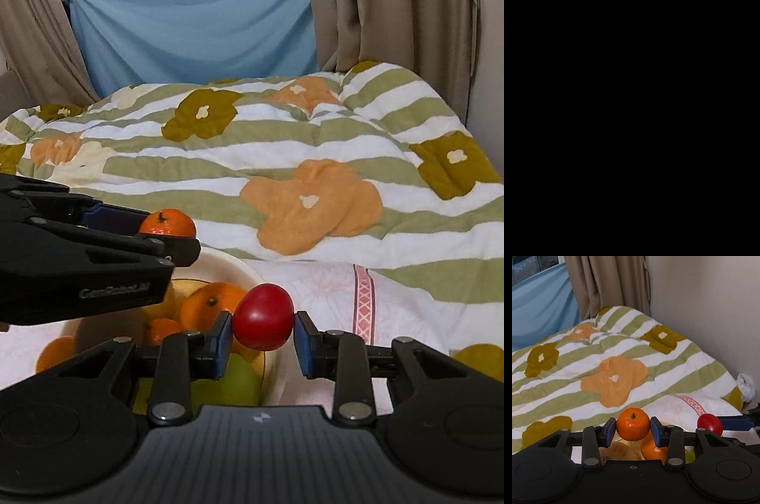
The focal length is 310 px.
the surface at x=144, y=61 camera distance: 127 cm
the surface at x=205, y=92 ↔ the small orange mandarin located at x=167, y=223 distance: 87 cm
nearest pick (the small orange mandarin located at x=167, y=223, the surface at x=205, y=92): the small orange mandarin located at x=167, y=223
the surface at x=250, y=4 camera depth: 103 cm
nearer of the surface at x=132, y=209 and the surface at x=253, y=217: the surface at x=132, y=209
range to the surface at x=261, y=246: 56 cm
